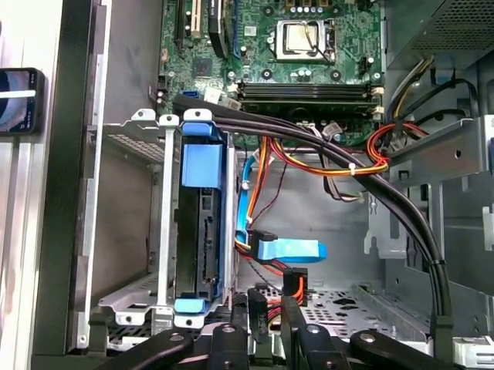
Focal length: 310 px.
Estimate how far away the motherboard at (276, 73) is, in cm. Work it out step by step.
Real size ≈ 24.3 cm
Edges: (160, 73), (381, 73)
Size in the image = 381 - 160 = 221 px
Distance = focal length × real size / size in the image = 310 × 24.3 / 221 = 34.1 cm
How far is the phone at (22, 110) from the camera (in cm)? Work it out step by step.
Real size ≈ 7.8 cm
Edges: (22, 68), (22, 134)
Size in the image = 134 - 68 = 66 px
Distance = focal length × real size / size in the image = 310 × 7.8 / 66 = 36.6 cm
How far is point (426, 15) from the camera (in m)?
0.256
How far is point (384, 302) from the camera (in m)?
0.286
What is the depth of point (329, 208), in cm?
33.4
